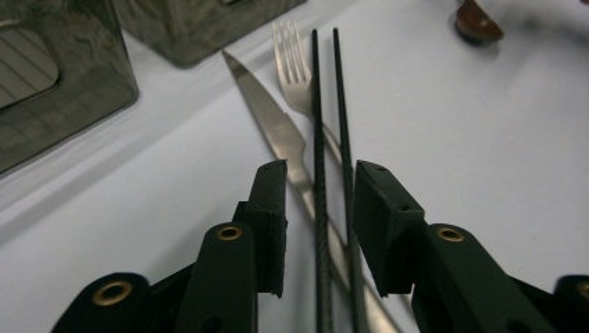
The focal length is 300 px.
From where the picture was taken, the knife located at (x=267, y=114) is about 18.9 cm away.
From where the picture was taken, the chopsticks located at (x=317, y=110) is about 19.6 cm away.
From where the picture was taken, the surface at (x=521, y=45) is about 29.3 cm away.
